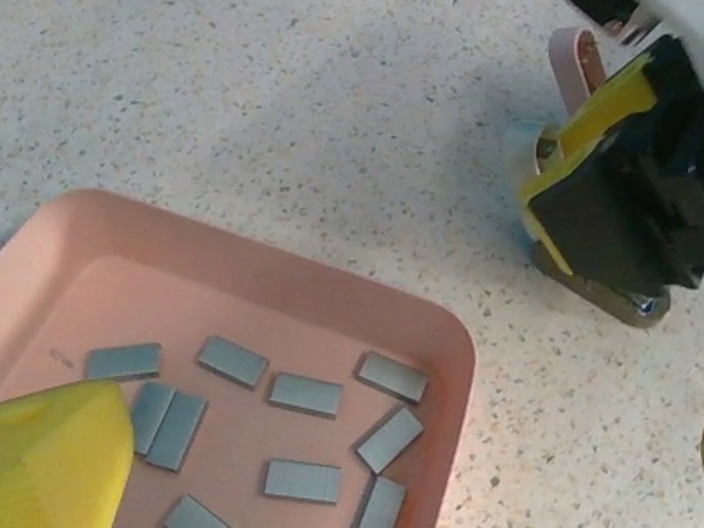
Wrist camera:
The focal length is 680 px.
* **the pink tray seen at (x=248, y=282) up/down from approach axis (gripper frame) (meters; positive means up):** -0.096
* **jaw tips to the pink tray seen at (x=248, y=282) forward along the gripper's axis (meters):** 0.164
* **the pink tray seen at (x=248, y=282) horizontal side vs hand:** left
